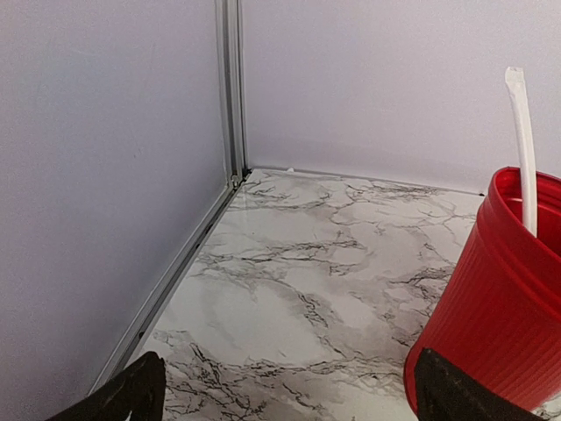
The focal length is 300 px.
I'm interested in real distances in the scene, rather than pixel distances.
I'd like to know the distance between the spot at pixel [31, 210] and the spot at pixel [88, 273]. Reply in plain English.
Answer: The spot at pixel [88, 273] lies at a distance from the spot at pixel [31, 210] of about 8.2 centimetres.
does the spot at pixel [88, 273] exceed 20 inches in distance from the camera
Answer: No
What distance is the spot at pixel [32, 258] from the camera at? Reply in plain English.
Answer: The camera sees the spot at pixel [32, 258] at a depth of 15.6 centimetres.
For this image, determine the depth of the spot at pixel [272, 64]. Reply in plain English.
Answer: Measured from the camera, the spot at pixel [272, 64] is 41.7 centimetres away.
